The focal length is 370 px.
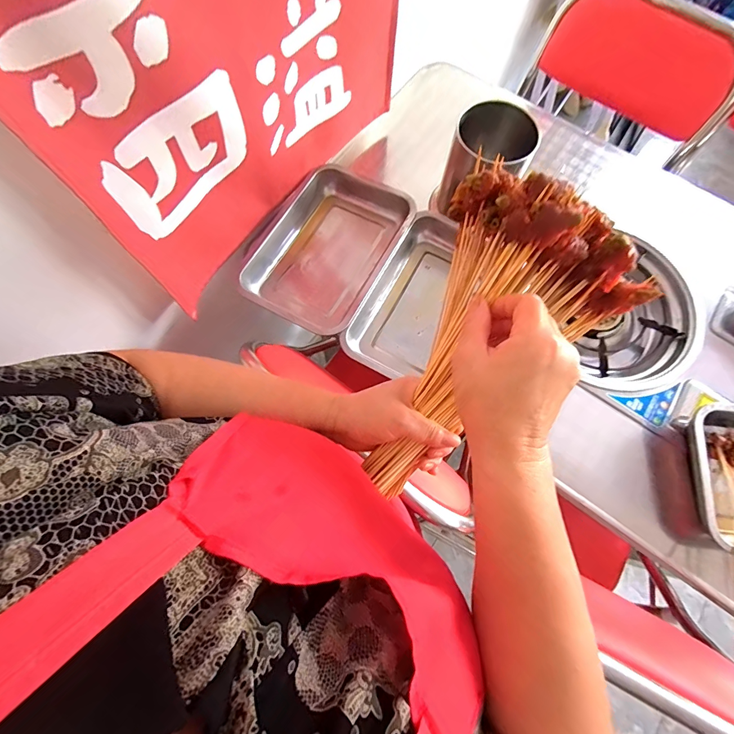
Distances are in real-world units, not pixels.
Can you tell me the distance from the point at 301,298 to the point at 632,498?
0.667m

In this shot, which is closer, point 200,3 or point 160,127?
point 200,3

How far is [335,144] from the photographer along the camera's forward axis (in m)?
0.704

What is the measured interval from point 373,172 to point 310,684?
830 mm

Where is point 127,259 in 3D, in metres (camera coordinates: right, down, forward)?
(-0.328, -0.147, 0.506)

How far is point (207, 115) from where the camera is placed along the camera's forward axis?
1.503 feet

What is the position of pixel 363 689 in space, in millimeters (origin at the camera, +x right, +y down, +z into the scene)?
(-1, 153, 175)

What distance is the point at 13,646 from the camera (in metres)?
0.125

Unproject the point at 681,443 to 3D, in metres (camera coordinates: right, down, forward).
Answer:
(0.519, 0.126, 0.608)

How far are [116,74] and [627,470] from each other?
0.861 meters

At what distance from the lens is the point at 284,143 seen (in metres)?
0.608

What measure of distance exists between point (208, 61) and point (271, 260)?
0.977 ft

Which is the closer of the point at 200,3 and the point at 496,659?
the point at 496,659

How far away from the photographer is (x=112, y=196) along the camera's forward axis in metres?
0.415

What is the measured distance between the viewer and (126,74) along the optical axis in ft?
1.169

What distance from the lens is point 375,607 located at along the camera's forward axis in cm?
21.8

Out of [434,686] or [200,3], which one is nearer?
[434,686]

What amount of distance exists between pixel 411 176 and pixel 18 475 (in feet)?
2.648

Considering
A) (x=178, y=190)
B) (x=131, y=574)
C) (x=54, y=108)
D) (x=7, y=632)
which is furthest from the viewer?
(x=178, y=190)

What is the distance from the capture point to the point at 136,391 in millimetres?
282

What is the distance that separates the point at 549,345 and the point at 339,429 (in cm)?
18.5

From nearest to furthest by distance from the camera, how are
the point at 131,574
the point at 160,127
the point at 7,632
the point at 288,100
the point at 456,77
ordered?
the point at 7,632, the point at 131,574, the point at 160,127, the point at 288,100, the point at 456,77

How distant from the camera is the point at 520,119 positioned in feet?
1.854
